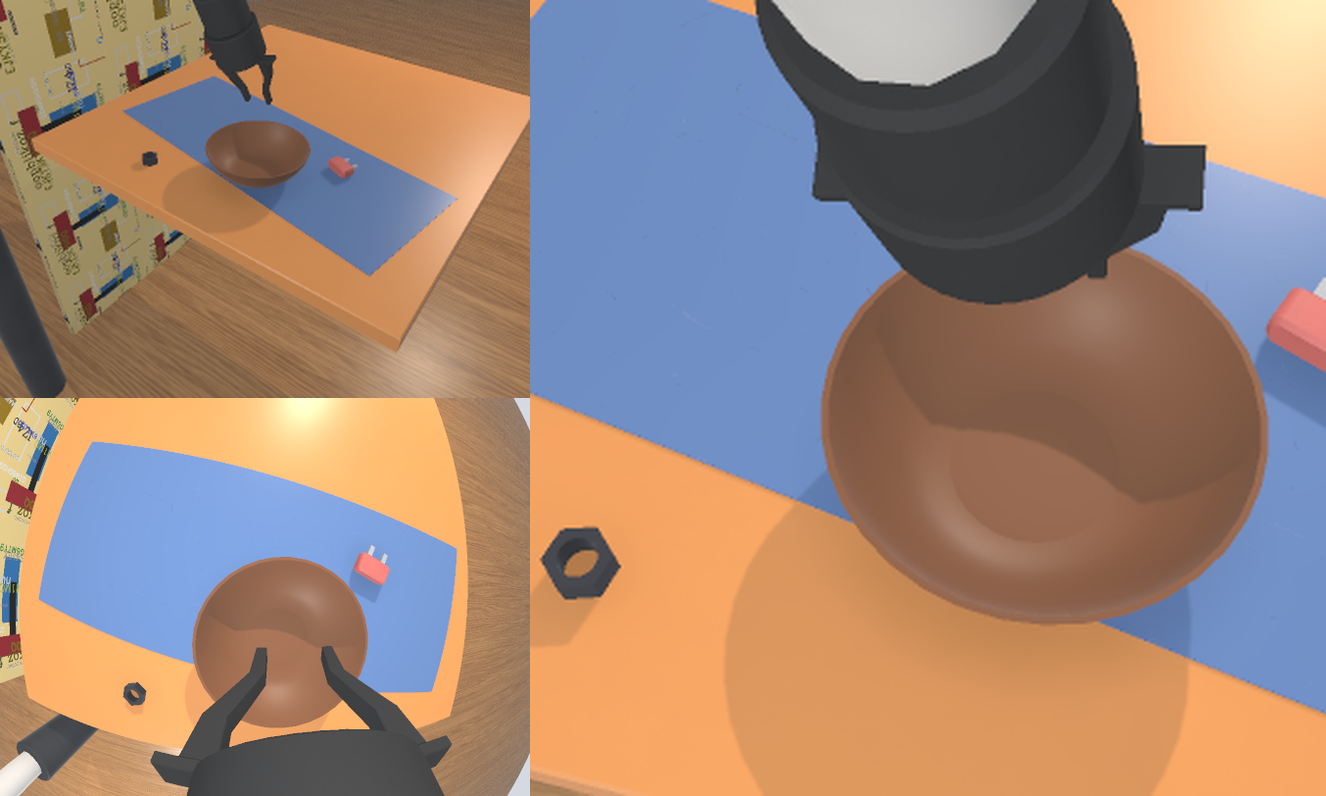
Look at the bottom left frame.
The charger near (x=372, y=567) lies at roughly 278 mm from the camera.
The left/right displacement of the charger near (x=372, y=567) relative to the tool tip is 106 mm right.
